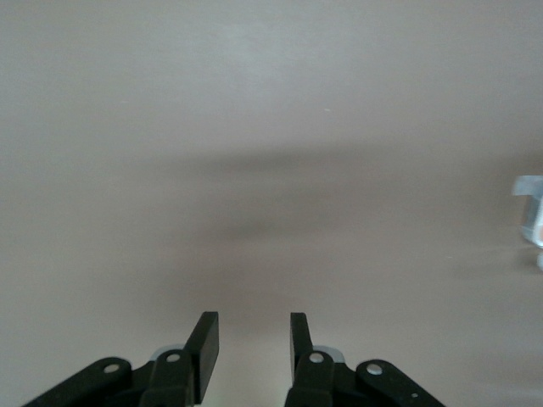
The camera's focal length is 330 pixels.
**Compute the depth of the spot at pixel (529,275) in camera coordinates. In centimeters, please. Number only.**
54.6

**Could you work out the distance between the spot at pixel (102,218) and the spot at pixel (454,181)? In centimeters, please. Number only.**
53.2

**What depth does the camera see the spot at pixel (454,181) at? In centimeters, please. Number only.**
49.0

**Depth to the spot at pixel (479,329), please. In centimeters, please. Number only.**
58.0

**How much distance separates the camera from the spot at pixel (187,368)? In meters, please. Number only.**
0.113

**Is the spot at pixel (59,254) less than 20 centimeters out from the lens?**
No.

